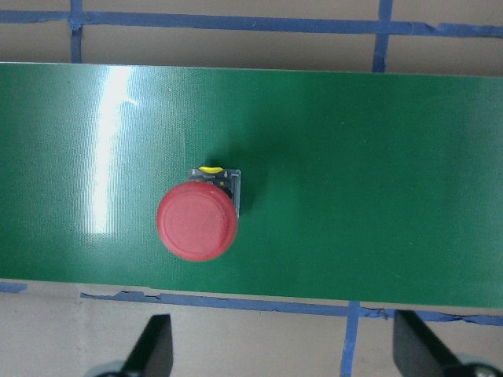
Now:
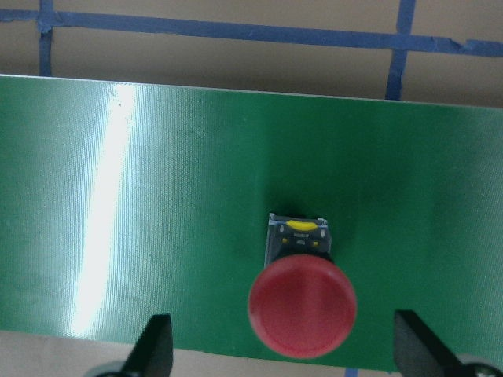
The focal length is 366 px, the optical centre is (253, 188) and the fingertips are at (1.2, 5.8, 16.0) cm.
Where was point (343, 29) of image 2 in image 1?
[333, 18]
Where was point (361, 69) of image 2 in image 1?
[349, 51]
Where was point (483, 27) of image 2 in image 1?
[455, 11]
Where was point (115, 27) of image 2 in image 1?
[136, 23]
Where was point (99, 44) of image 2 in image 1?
[122, 38]
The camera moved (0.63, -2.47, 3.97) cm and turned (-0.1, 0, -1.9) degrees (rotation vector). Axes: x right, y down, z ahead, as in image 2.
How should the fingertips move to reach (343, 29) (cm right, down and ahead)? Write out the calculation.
Same point in image 1: (333, 18)
Lens distortion: small
Corrected for the turn = (333, 18) rotated by (0.1, 0, 1.9) degrees = (339, 20)
Shift in y = 20 - 29 = -9 px, too small to triangulate
Depth ≈ 24.2 cm
Right of the camera = (x - centre x) × depth / focal length = (343 - 253) × 24.2 / 366 = 6.0 cm
Down from the camera = (y - centre y) × depth / focal length = (29 - 188) × 24.2 / 366 = -10.5 cm
Offset = (right, down, depth) - fingertips = (6.0, -10.5, 24.2) - (1.2, 5.8, 16.0) = (4.8, -16.3, 8.2) cm
Would the fingertips close on that exact spot? no
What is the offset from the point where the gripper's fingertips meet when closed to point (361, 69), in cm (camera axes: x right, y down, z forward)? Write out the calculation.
Same point in image 1: (349, 51)
Lens distortion: small, but the parallax is too slight for a reliable depth
Depth ≈ 24.6 cm
Right of the camera = (x - centre x) × depth / focal length = (361 - 253) × 24.6 / 366 = 7.3 cm
Down from the camera = (y - centre y) × depth / focal length = (69 - 188) × 24.6 / 366 = -8.0 cm
Offset = (right, down, depth) - fingertips = (7.3, -8.0, 24.6) - (1.2, 5.8, 16.0) = (6.1, -13.8, 8.6) cm
Would the fingertips close on that exact spot? no
